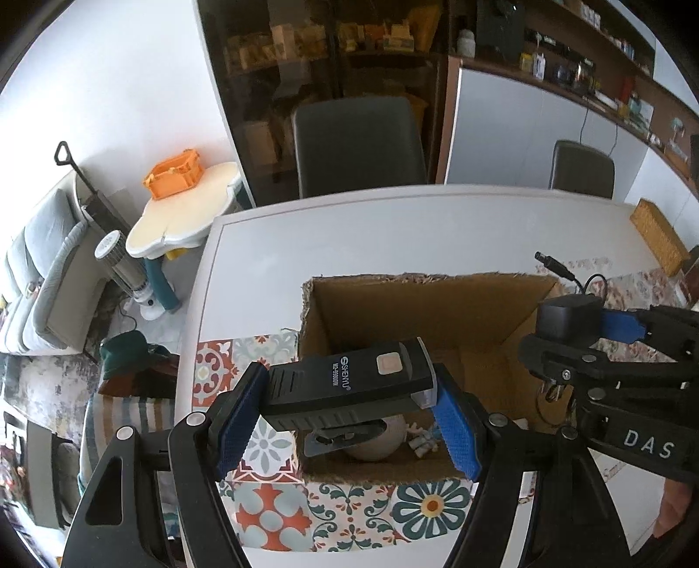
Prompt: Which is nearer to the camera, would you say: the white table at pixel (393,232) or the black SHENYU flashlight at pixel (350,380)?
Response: The black SHENYU flashlight.

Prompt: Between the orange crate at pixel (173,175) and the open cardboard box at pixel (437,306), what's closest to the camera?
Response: The open cardboard box.

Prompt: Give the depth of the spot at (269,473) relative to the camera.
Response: Approx. 10 inches.

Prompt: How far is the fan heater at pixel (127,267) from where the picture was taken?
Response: Approx. 40 inches.

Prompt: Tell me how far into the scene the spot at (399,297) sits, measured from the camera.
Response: Approx. 9 inches.

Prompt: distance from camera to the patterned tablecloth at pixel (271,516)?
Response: Approx. 9 inches.

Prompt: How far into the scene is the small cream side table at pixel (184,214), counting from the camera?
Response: Approx. 38 inches.

